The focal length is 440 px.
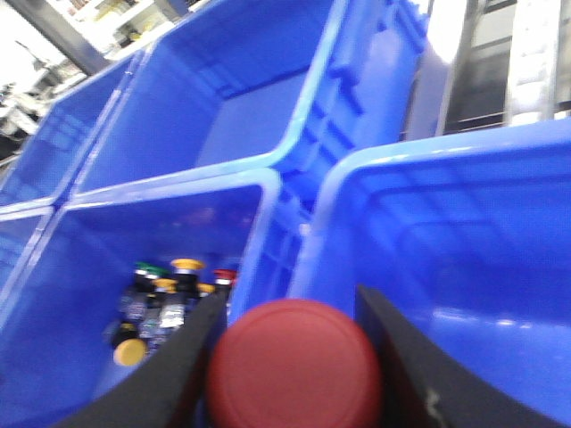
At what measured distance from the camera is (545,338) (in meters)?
0.314

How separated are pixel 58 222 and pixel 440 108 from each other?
1.666ft

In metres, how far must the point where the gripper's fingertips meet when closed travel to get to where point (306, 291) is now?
0.149

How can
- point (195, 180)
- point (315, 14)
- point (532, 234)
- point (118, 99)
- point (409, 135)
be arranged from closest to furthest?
point (532, 234), point (195, 180), point (409, 135), point (315, 14), point (118, 99)

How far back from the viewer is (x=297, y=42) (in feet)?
2.140

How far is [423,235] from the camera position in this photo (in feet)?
1.118

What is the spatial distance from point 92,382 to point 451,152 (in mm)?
590

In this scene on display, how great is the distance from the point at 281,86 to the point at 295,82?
31 millimetres

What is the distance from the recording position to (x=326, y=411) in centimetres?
8.9

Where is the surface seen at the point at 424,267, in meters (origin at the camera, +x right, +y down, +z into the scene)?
(0.116, 0.052, 0.363)

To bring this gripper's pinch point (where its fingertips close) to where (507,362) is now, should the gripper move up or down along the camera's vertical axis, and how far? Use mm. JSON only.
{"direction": "down", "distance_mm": 83}

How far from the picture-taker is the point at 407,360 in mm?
79

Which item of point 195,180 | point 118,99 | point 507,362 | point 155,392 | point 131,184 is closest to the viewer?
point 155,392

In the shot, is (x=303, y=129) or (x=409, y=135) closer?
(x=303, y=129)

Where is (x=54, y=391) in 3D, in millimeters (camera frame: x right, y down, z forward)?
(-301, 248, 585)

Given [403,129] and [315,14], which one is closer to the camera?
[403,129]

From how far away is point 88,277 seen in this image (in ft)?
2.061

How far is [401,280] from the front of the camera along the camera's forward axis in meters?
0.342

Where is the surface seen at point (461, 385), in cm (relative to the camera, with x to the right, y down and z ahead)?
(2.9, 2.9, 7.1)

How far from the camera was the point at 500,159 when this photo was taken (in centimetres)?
23.5

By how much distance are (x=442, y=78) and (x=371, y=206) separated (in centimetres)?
25.9

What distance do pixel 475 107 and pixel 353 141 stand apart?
5.97 inches

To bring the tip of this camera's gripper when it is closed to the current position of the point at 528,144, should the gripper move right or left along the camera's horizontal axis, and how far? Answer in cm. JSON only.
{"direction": "right", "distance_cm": 11.9}

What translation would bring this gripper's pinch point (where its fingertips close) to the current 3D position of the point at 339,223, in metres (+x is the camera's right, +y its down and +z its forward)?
(0.034, -0.019, 0.172)

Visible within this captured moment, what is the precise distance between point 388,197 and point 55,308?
0.496m

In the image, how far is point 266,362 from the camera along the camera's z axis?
9.7 centimetres

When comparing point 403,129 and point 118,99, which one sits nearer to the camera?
point 403,129
